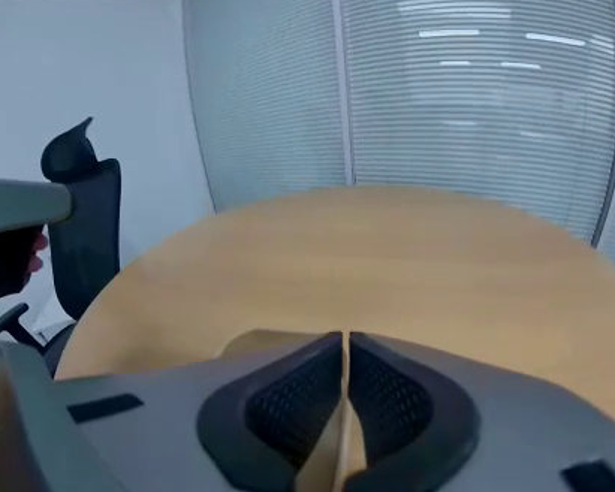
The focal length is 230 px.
line length the surface at (347, 250) to the surface at (246, 275): 183 mm
measured depth of the surface at (240, 69): 982 mm
lens-to-surface at (246, 275) distance: 385 mm
the surface at (418, 78) distance from viewpoint: 607 mm
more distant of the surface at (172, 157) / the surface at (347, 250): the surface at (172, 157)
viewer distance to the surface at (403, 257): 358 mm
